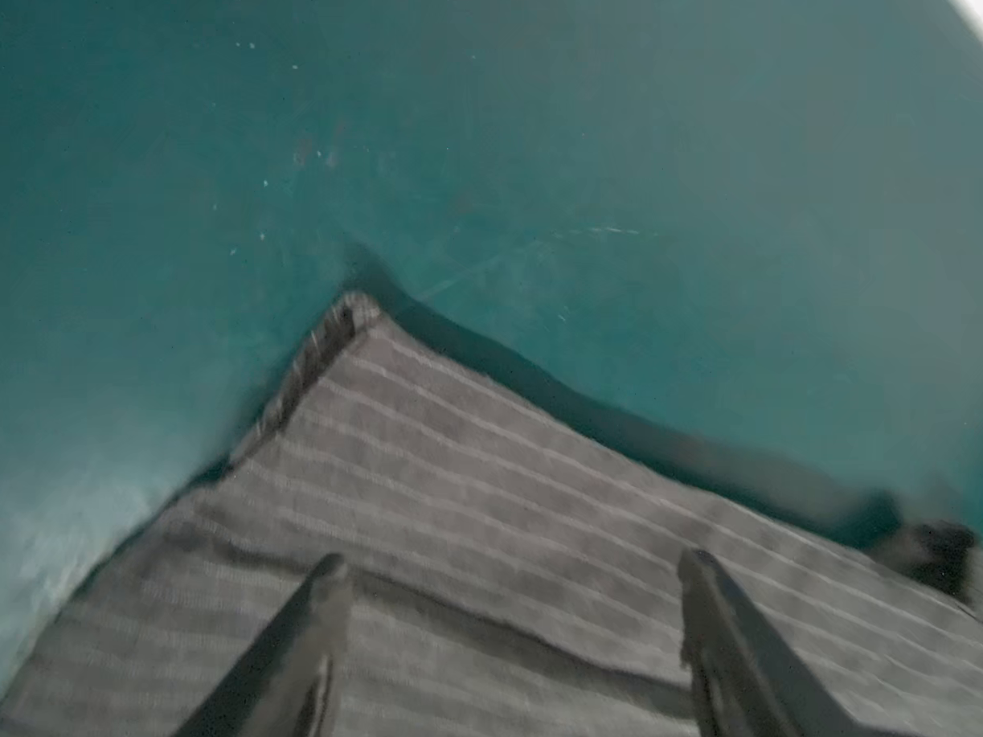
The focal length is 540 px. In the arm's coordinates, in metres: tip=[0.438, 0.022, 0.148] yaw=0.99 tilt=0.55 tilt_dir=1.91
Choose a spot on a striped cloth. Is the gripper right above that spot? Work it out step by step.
Striped cloth: pixel (510, 538)
Where the gripper would land: (402, 421)
Error right in the picture ~ 0.044 m
Error up in the picture ~ -0.050 m
Picture right, in the arm's axes = (cos(yaw), sin(yaw)) = (cos(0.99), sin(0.99)) = (0.549, 0.836)
Picture up, in the arm's axes = (-sin(yaw), cos(yaw)) = (-0.836, 0.549)
Move = error right * picture right + error up * picture up = 0.044 * (0.549, 0.836) + (-0.050) * (-0.836, 0.549) = (0.066, 0.009) m
Goal = tip + move = (0.438, 0.022) + (0.066, 0.009) = (0.504, 0.031) m
Distance to move = sqrt(0.066**2 + 0.009**2) = 0.067 m
Lined up (within 0.02 m)? 0.067 >= 0.02, so no
